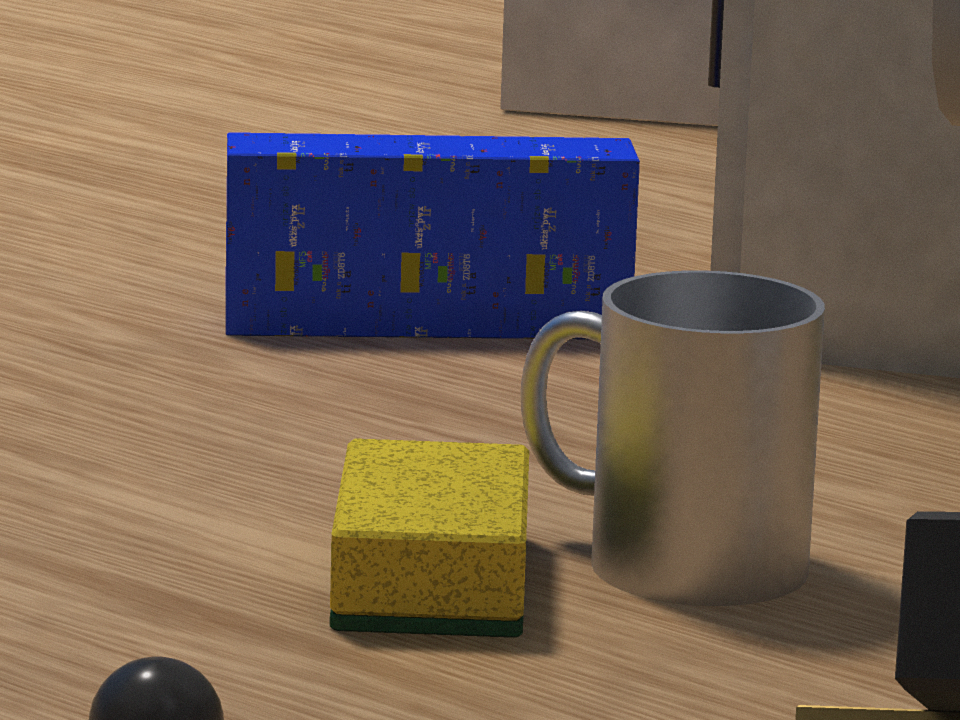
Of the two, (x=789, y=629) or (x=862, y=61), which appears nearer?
(x=789, y=629)

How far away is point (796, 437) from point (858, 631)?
0.242 feet

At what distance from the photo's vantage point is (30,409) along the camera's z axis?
154.8 centimetres

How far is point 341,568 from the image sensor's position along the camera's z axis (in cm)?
131.1

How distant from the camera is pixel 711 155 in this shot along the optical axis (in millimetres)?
1998

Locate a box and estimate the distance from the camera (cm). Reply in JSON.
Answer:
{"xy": [423, 233], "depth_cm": 164.7}

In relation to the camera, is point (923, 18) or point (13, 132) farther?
point (13, 132)

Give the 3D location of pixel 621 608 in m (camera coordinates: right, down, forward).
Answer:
(0.051, 0.090, 1.349)

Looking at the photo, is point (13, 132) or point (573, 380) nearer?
point (573, 380)

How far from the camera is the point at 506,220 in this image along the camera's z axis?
1.65 meters

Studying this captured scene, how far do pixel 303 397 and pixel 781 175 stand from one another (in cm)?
23.2

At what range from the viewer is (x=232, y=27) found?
2267 mm

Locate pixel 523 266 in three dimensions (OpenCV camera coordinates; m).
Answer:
(0.019, -0.041, 1.655)

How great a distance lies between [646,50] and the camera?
2.05m

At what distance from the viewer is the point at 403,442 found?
1.40 meters

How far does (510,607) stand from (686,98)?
78.0 centimetres

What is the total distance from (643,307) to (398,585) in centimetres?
15.6

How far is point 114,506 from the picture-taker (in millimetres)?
1437
